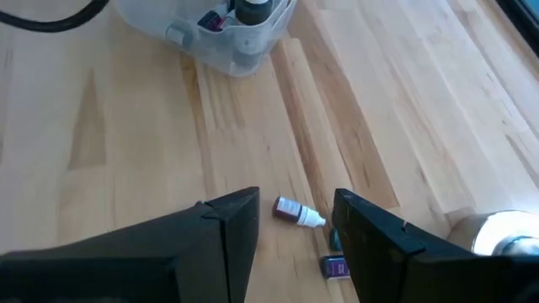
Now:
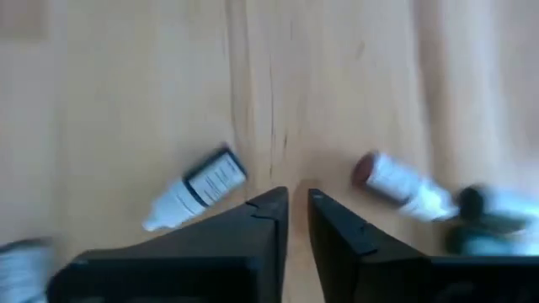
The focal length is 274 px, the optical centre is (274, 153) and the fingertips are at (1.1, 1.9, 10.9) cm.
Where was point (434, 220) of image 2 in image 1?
[316, 226]
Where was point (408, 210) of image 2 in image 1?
[301, 223]
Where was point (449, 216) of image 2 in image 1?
[322, 223]
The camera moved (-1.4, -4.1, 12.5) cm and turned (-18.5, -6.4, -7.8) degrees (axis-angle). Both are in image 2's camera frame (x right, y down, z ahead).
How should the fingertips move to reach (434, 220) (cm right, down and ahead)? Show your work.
Same point in image 1: (316, 226)
Lens distortion: small
Without the rotation = (316, 226) rotated by (18.5, 6.4, 7.8) degrees = (342, 144)
Disparity in x = 342 - 434 = -92 px
Pixels from centre = 342 - 274 = 68 px
Depth = (focal length · move right - pixels from centre · move ahead) / disparity = (274 · (-1.4) - 68 · 12.5) / (-92) = (-383.6 - 850) / (-92) = -1233.6 / (-92) = 13.4 cm
Right of the camera = (x - centre x) · depth / focal length = (434 - 274) · 13.4 / 274 = 7.8 cm
Down from the camera = (y - centre y) · depth / focal length = (220 - 153) · 13.4 / 274 = 3.3 cm
Offset = (right, down, depth) - fingertips = (7.8, 3.3, 13.4) - (1.1, 1.9, 10.9) = (6.7, 1.4, 2.5) cm
Is that point where the fingertips would close? no
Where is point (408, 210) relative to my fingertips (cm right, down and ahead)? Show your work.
Same point in image 1: (301, 223)
Lens distortion: small
Without the rotation = (301, 223) rotated by (18.5, 6.4, 7.8) degrees = (328, 139)
Disparity in x = 328 - 408 = -80 px
Pixels from centre = 328 - 274 = 54 px
Depth = (focal length · move right - pixels from centre · move ahead) / disparity = (274 · (-1.4) - 54 · 12.5) / (-80) = (-383.6 - 675) / (-80) = -1058.6 / (-80) = 13.2 cm
Right of the camera = (x - centre x) · depth / focal length = (408 - 274) · 13.2 / 274 = 6.5 cm
Down from the camera = (y - centre y) · depth / focal length = (210 - 153) · 13.2 / 274 = 2.7 cm
Offset = (right, down, depth) - fingertips = (6.5, 2.7, 13.2) - (1.1, 1.9, 10.9) = (5.4, 0.8, 2.3) cm
Is that point where the fingertips would close? no
